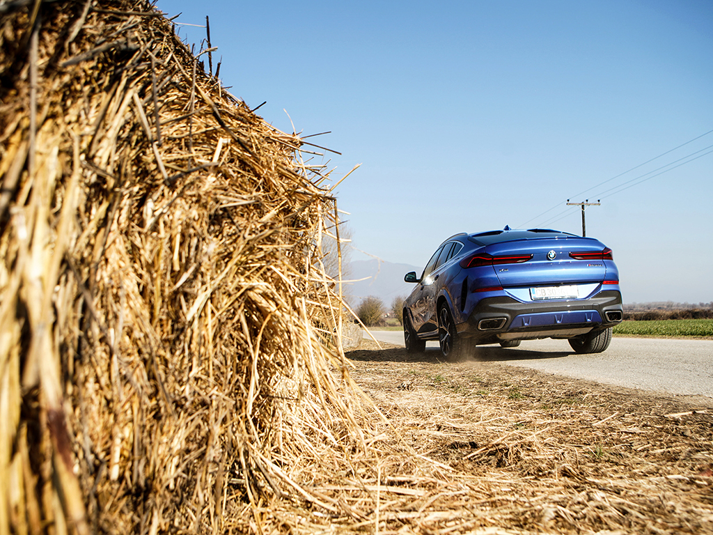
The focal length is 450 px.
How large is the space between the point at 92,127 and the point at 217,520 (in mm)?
1200

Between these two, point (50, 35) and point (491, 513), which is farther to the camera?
point (491, 513)

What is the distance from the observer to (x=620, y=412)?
295 centimetres

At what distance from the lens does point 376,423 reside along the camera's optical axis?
2.66m

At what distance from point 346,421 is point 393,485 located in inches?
12.5

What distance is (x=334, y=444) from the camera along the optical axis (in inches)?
86.0

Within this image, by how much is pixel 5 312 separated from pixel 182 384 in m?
0.55

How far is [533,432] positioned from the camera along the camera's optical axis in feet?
8.30

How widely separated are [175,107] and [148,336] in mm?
818

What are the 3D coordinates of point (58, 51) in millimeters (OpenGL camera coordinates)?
(-739, 537, -1128)

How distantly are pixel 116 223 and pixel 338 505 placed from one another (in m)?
1.19

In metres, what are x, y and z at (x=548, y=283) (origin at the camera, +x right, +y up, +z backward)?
(2.30, -0.20, -5.44)

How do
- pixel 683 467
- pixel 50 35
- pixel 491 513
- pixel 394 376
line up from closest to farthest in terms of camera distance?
pixel 50 35 → pixel 491 513 → pixel 683 467 → pixel 394 376

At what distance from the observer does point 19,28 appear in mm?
1060

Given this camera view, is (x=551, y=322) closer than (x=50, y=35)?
No

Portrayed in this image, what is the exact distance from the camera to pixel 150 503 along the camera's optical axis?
3.84 ft

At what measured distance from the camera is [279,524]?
1491mm

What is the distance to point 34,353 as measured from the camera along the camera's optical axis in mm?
870

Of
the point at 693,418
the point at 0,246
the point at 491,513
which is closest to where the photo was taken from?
the point at 0,246

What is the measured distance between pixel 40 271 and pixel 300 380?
1099 mm

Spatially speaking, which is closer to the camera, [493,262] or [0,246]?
[0,246]

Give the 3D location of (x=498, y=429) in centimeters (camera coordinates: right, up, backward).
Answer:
(82, -94, -263)

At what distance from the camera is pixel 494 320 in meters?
5.42
